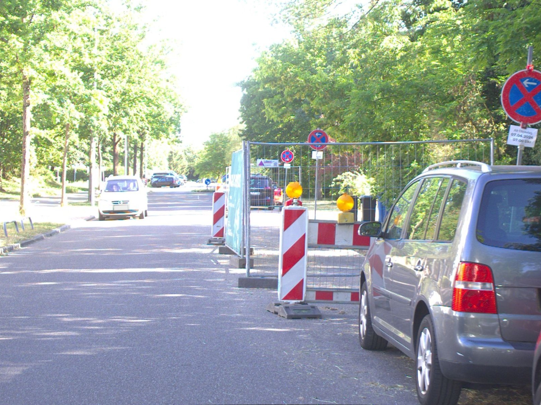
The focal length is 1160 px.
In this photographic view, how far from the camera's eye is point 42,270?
19.2m

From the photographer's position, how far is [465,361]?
6979mm

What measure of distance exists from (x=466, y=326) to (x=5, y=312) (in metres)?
7.42

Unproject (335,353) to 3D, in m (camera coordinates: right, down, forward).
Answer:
(0.57, 1.32, 10.13)

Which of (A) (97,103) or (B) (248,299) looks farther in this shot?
(A) (97,103)

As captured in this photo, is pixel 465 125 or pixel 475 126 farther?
pixel 475 126

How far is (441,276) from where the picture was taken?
7309 mm

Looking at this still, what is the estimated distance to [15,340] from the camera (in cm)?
1091

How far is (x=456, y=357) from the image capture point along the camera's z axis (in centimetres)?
720

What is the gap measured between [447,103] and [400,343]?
526 inches

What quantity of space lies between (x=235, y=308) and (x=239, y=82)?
5330cm

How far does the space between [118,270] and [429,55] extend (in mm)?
8434

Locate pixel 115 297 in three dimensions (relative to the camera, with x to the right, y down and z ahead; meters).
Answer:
(-1.97, 1.20, 14.77)

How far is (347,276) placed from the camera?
18.4 m

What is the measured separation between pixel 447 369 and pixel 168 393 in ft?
6.94

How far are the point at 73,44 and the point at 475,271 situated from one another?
29539 millimetres

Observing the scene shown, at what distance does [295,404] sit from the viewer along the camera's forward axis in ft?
25.8

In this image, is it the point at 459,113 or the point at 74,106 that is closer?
the point at 459,113

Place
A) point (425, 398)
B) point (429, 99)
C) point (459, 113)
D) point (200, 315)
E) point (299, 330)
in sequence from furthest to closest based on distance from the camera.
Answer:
point (429, 99) > point (459, 113) > point (200, 315) > point (299, 330) > point (425, 398)

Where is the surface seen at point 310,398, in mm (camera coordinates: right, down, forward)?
(279, 1363, 8087)

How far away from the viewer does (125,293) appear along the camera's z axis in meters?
15.3

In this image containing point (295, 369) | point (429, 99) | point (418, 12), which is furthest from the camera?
point (418, 12)

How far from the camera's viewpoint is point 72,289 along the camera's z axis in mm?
15906
